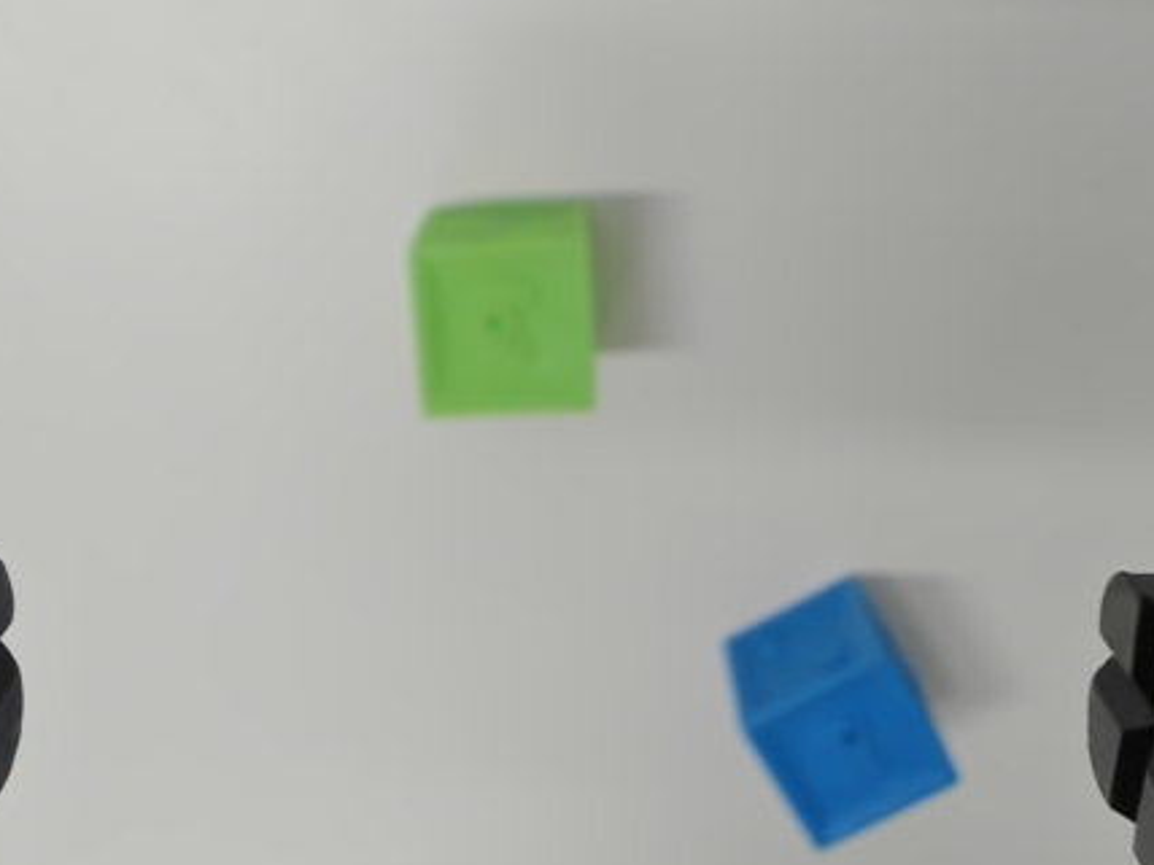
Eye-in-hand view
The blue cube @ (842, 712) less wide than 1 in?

No.

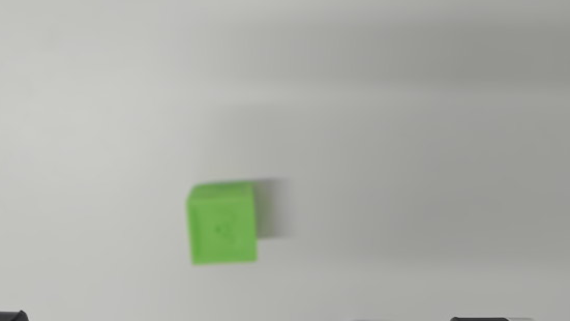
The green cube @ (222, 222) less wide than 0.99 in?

No.

